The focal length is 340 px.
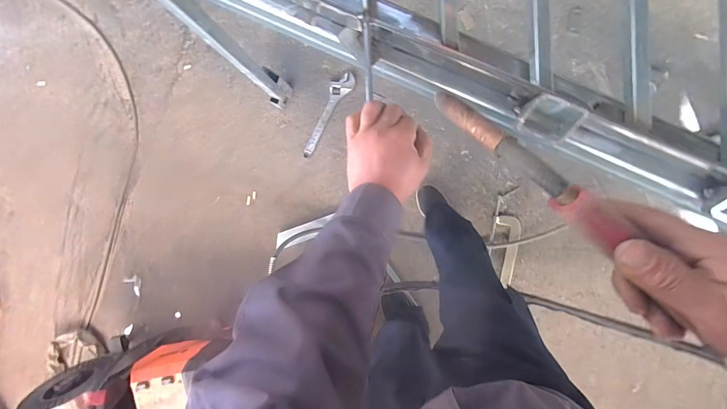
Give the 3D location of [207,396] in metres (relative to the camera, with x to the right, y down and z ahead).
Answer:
(-0.115, 0.141, 0.250)

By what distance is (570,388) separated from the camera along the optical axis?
0.487m

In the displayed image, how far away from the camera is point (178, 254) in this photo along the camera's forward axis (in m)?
1.415

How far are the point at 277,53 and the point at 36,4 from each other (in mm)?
1171

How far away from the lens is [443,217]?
3.318ft

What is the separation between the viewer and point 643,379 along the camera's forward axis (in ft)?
4.376

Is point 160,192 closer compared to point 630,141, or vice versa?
point 630,141

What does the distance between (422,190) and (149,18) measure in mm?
1350

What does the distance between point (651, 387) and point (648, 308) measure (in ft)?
5.345

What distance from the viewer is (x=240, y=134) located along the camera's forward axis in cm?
136.5

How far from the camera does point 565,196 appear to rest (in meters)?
0.229

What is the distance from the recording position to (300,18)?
0.487m

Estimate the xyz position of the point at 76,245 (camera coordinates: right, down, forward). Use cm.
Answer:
(-122.9, 17.4, 144.0)

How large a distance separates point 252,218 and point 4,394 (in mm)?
1377

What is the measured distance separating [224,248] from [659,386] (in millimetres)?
1824

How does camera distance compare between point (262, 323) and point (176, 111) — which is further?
point (176, 111)

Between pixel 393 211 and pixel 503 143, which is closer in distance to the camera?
pixel 503 143

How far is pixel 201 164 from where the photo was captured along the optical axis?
4.498ft

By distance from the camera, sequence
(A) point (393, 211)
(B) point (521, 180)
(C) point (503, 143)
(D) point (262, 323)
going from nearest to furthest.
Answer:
1. (C) point (503, 143)
2. (D) point (262, 323)
3. (A) point (393, 211)
4. (B) point (521, 180)

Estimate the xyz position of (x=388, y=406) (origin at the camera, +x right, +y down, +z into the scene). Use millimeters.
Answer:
(43, 347, 592)

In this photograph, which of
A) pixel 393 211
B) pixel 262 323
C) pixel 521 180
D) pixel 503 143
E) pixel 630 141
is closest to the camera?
pixel 503 143

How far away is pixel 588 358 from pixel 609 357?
0.069 m

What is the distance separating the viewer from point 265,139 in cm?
136.5
